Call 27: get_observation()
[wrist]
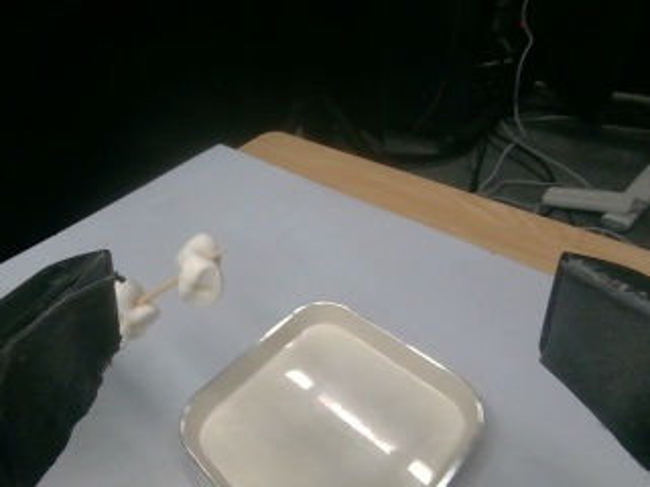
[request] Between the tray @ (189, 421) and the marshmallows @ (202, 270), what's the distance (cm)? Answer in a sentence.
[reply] Measured point to point, the tray @ (189, 421) and the marshmallows @ (202, 270) are 15.9 centimeters apart.
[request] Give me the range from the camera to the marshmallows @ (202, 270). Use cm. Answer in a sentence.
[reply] The distance from the camera to the marshmallows @ (202, 270) is 16.9 centimeters.
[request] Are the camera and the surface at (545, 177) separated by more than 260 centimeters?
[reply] no
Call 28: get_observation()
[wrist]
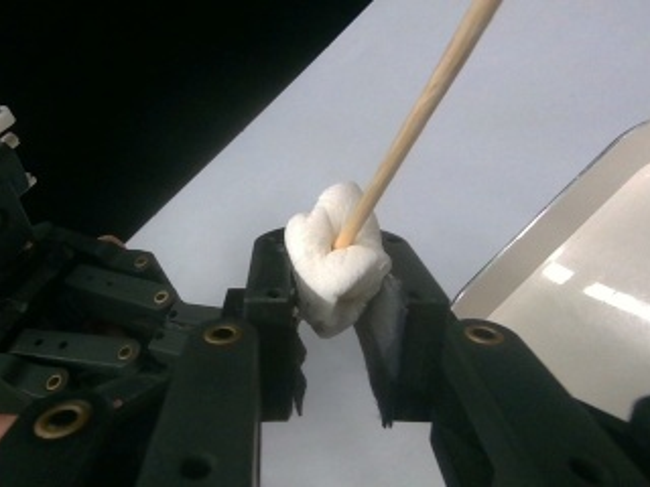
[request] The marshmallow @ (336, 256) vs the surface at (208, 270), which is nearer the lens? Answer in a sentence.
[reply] Between the surface at (208, 270) and the marshmallow @ (336, 256), the nearer to the camera turns out to be the marshmallow @ (336, 256).
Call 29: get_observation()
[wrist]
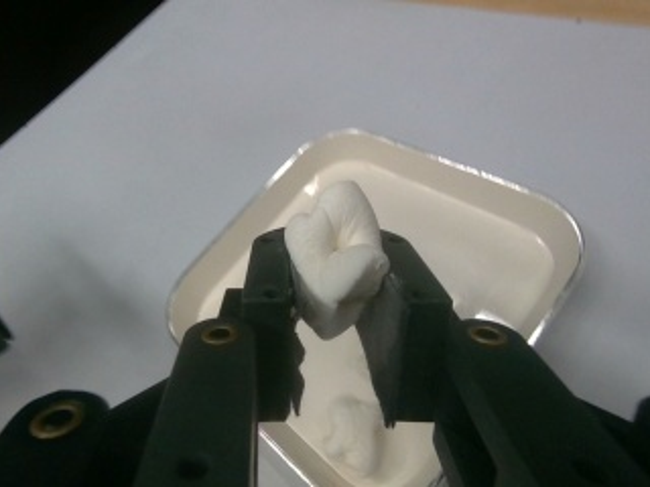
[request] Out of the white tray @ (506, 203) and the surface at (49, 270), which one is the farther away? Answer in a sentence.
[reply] Given the white tray @ (506, 203) and the surface at (49, 270), the farther one from the lens is the surface at (49, 270).
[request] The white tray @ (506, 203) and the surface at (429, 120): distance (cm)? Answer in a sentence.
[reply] The surface at (429, 120) lies at a distance from the white tray @ (506, 203) of about 8.0 centimeters.
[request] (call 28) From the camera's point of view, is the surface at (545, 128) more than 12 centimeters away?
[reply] yes
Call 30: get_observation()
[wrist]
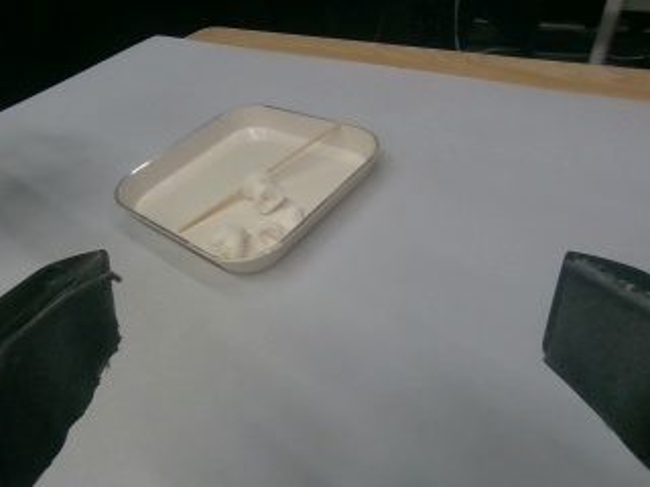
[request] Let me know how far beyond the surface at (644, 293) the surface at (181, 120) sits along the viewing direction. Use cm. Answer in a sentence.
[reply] The distance from the camera to the surface at (181, 120) exceeds that to the surface at (644, 293) by 33.6 centimeters.
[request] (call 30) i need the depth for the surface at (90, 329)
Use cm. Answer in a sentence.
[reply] The surface at (90, 329) appears at a camera distance of 7.3 centimeters.
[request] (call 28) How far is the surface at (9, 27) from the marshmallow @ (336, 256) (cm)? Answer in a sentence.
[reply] The 3D distance between the surface at (9, 27) and the marshmallow @ (336, 256) comes to 91.6 centimeters.
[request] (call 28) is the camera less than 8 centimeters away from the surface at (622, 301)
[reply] no
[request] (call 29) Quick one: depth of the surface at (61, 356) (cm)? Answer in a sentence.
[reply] The surface at (61, 356) appears at a camera distance of 24.3 centimeters.
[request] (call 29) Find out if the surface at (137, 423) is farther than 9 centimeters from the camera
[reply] no
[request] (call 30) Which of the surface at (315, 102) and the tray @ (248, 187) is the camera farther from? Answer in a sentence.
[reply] Ranking the surface at (315, 102) and the tray @ (248, 187) by depth, the farther comes out as the surface at (315, 102).
